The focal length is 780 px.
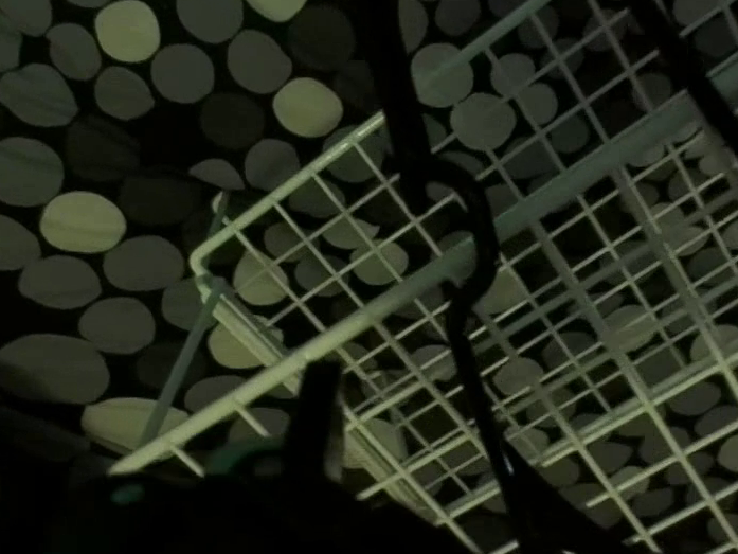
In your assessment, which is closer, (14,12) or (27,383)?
(14,12)

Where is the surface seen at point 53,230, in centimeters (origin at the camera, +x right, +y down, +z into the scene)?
(-22.9, -3.3, 57.9)

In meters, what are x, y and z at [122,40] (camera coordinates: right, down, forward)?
(-0.162, -0.155, 0.528)

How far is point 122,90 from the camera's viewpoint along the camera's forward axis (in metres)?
0.542

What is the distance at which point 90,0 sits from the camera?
51.9cm

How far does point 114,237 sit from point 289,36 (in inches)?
7.76

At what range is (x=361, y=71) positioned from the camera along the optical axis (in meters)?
0.532

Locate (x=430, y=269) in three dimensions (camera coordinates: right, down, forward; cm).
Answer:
(1.8, -0.2, 23.0)

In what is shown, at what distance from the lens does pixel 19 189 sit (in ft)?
1.861

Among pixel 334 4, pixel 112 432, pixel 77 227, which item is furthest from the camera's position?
pixel 112 432

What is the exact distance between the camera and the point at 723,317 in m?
0.626

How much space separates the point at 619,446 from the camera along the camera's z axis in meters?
0.680

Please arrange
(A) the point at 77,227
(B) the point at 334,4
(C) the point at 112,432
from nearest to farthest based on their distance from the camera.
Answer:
(B) the point at 334,4
(A) the point at 77,227
(C) the point at 112,432

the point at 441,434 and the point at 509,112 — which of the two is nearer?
the point at 509,112

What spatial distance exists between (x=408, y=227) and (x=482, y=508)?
11.86 inches

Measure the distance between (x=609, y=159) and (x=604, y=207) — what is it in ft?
1.259

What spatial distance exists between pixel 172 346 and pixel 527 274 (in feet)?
0.946

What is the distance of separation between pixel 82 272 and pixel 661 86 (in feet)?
1.456

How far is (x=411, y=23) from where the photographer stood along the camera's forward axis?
522mm

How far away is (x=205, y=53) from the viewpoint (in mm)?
529

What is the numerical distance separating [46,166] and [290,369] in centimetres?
39.3

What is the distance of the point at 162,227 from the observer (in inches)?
22.96

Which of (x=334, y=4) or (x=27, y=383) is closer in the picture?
(x=334, y=4)
